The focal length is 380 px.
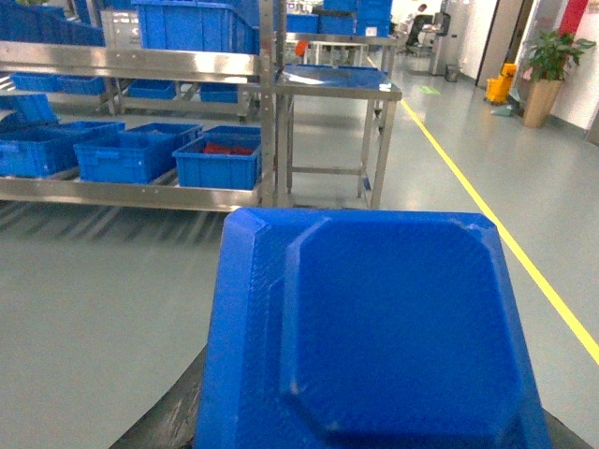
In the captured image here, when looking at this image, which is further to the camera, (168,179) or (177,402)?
(168,179)

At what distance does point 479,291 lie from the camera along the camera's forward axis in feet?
0.20

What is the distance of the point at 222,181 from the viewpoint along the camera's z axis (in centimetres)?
167.4

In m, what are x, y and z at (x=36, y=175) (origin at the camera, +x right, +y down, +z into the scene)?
(-1.253, -0.272, 1.739)

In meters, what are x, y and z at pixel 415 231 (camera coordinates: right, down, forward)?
(0.018, 0.000, 0.065)

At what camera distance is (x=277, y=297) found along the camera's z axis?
2.59 inches

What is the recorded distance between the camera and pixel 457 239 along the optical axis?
0.07 meters

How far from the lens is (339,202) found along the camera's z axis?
244.8 centimetres

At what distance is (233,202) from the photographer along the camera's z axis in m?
1.68

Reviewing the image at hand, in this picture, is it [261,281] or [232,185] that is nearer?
[261,281]

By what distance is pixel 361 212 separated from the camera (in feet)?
0.22

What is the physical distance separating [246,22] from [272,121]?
0.41 m

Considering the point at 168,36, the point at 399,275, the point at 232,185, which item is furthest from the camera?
the point at 232,185

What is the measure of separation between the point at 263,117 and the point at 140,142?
0.82m

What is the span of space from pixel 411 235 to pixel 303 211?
2.1cm

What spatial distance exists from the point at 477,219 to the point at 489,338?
2.4 centimetres

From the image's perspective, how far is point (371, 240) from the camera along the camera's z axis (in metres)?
0.06

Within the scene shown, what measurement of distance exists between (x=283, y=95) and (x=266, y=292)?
1.69m

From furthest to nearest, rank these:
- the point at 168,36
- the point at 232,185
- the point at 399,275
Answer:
1. the point at 232,185
2. the point at 168,36
3. the point at 399,275

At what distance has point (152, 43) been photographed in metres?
1.37

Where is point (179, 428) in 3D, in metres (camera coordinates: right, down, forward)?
(-0.022, 0.034, 0.065)
